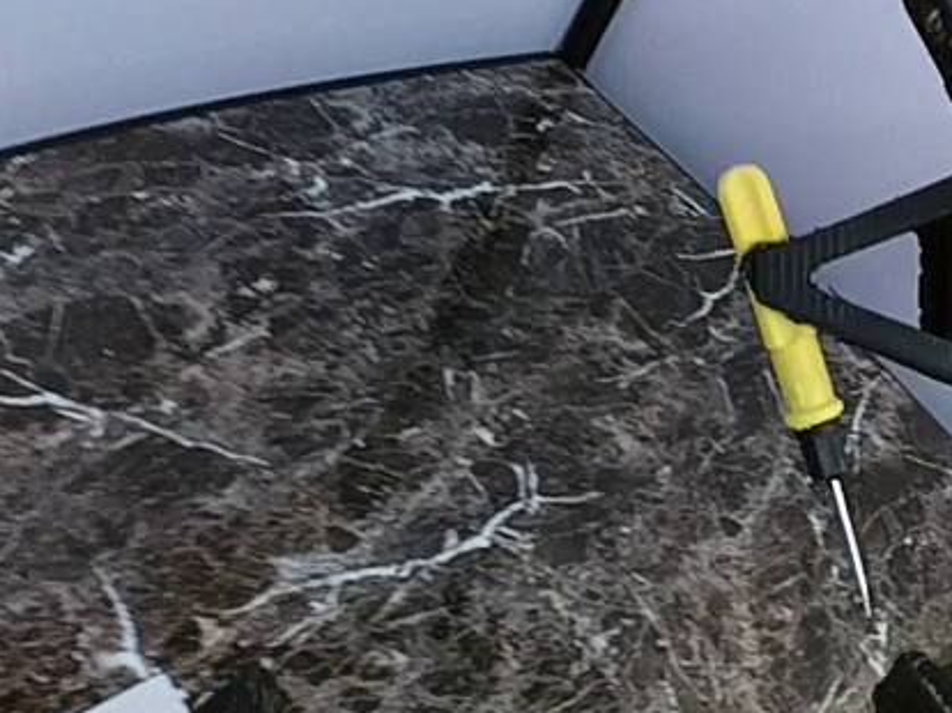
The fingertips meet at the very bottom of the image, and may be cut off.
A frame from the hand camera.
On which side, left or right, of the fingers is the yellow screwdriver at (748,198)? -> Right.
